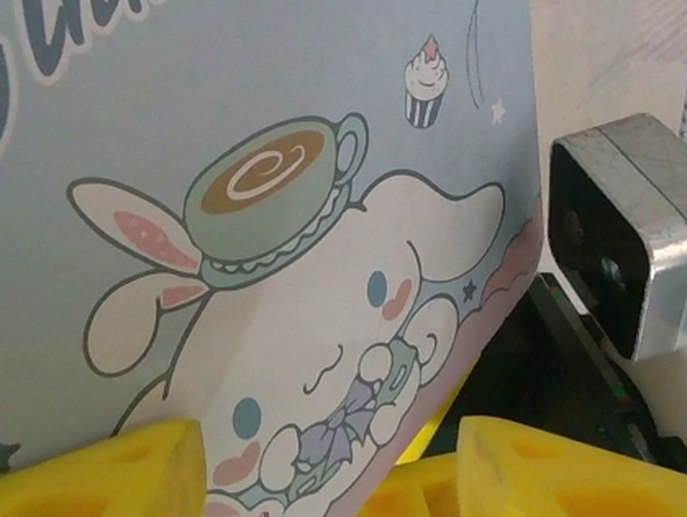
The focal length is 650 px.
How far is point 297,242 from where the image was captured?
0.10 metres

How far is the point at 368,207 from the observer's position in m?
0.12

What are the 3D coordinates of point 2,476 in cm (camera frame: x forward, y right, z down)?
(7.4, -3.9, 2.5)

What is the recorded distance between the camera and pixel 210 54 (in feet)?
0.28

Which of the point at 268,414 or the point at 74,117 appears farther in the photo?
the point at 268,414

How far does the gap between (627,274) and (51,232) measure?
4.32 inches

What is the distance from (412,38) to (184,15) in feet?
0.16

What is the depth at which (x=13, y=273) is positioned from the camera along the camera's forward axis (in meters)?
0.07

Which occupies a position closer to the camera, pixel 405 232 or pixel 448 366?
pixel 405 232

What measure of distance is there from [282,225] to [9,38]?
0.159 feet

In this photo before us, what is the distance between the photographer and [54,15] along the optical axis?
0.225ft

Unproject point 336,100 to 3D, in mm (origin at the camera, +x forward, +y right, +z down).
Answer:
(104, -1, -26)

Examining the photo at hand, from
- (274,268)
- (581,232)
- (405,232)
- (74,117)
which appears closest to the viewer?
(74,117)

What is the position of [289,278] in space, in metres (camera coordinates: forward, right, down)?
(0.106, -0.009, 0.003)

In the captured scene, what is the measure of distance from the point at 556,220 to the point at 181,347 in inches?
4.07

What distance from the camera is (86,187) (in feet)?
0.25

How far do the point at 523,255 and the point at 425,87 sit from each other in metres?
0.07

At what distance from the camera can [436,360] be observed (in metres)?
0.15

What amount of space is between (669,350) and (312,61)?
0.10 metres

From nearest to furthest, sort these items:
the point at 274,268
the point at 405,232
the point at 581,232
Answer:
the point at 274,268, the point at 405,232, the point at 581,232

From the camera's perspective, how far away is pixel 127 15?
0.07 meters

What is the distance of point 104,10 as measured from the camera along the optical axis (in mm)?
72
